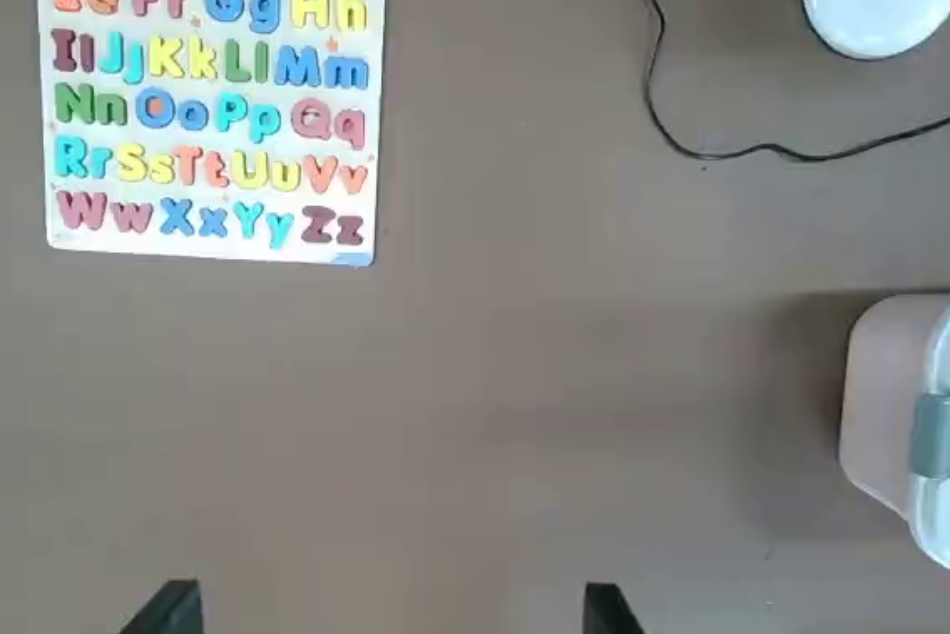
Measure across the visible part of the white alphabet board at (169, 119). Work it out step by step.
True size ~ 30.1 cm
Endpoints: (42, 119), (378, 119)
Size in pixels = 378 - 42 = 336 px
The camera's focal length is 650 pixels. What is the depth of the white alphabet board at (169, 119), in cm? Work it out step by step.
Distance = focal length * true size / size in pixels = 650 * 30.1 / 336 = 58.2 cm
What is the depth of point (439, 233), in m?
0.604
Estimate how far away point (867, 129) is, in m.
0.596
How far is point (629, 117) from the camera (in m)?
0.589
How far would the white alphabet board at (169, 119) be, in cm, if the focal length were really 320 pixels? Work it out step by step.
Distance = focal length * true size / size in pixels = 320 * 30.1 / 336 = 28.7 cm
